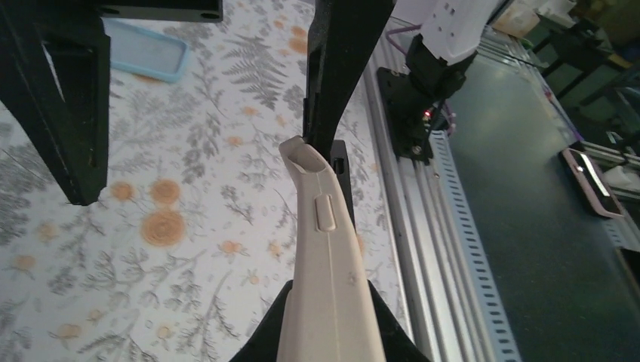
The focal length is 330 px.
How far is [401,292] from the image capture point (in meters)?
0.386

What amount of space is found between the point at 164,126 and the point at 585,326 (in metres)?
0.631

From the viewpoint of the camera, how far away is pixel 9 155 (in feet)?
0.984

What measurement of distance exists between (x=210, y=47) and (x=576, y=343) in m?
0.660

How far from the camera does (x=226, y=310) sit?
0.303 meters

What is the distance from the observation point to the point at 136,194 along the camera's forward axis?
1.070 ft

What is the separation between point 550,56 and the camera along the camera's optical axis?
2988 mm

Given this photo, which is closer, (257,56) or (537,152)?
(257,56)

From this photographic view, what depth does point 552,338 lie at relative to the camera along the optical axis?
43.0 centimetres

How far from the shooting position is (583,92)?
2918 millimetres

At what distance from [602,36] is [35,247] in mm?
3658

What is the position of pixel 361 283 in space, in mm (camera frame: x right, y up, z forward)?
(8, -22, 68)

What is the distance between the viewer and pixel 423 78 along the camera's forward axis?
18.73 inches

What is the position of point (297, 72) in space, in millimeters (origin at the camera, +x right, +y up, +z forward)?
(-38, 171, 520)

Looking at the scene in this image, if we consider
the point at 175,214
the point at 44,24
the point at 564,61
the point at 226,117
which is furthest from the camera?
the point at 564,61

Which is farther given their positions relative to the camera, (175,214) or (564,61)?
(564,61)

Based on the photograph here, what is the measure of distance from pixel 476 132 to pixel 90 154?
25.24 inches
